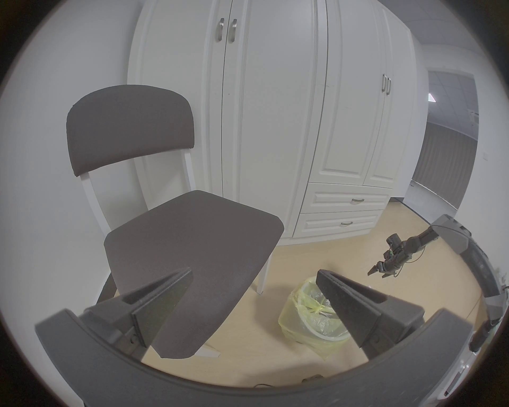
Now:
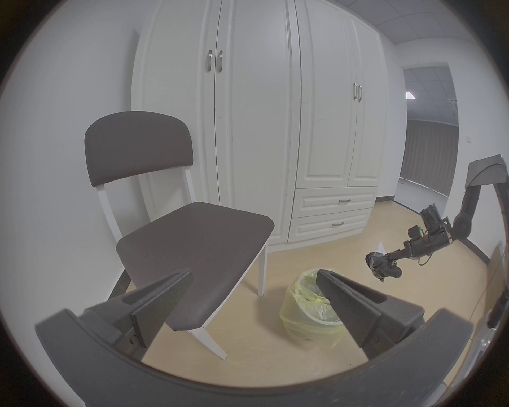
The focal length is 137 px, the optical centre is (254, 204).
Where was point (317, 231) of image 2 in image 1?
[325, 229]
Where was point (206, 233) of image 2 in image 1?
[203, 235]
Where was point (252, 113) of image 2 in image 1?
[267, 91]
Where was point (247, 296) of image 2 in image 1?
[245, 293]
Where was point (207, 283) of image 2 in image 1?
[201, 305]
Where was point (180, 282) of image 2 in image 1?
on the gripper
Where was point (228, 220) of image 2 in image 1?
[231, 218]
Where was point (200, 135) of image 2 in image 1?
[203, 114]
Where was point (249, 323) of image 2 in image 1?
[245, 321]
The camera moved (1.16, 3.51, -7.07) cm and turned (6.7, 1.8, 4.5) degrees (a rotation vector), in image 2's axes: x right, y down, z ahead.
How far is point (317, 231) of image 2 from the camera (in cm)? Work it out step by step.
Same point in image 1: (325, 229)
Lens distortion: too large to triangulate
Depth ≈ 89.6 cm
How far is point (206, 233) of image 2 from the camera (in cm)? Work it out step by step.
Same point in image 1: (203, 235)
Lens distortion: small
Corrected for the turn = (203, 235) rotated by (-6.7, -1.8, -4.5) degrees = (199, 257)
Parallax in y = 257 - 233 = 24 px
Pixels from centre = 257 - 204 = 53 px
Depth = (focal length * move down - pixels from centre * move ahead) / parallax = (137 * 3.51 - 53 * (-7.07)) / 24 = (480.87 - (-374.71)) / 24 = 855.58 / 24 = 35.6 cm
